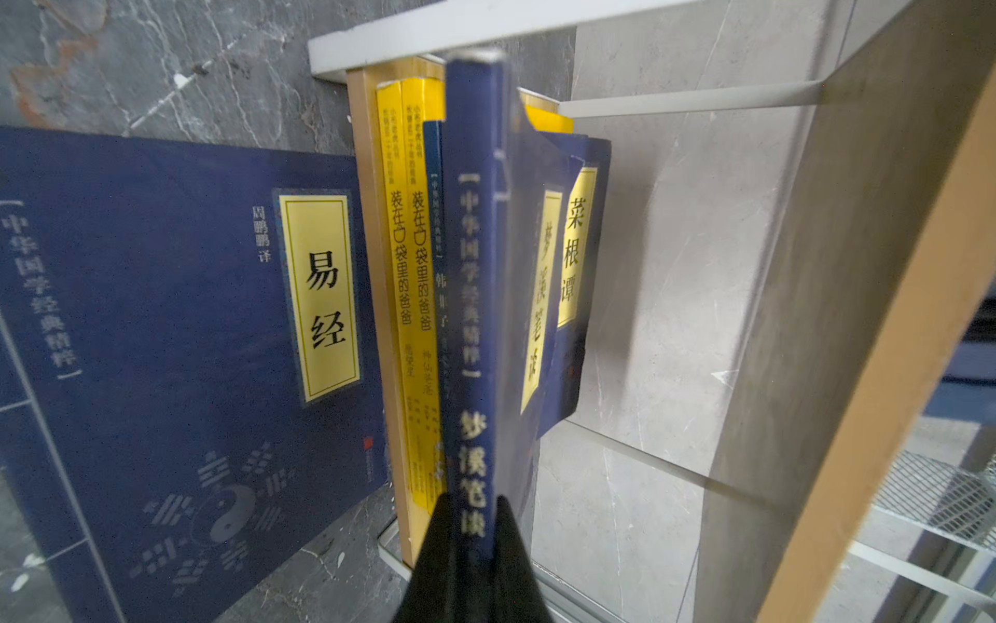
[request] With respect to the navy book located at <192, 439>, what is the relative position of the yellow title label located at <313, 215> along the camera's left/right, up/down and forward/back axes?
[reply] 0.038m right, 0.087m up, 0.020m forward
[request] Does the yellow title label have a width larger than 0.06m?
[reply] no
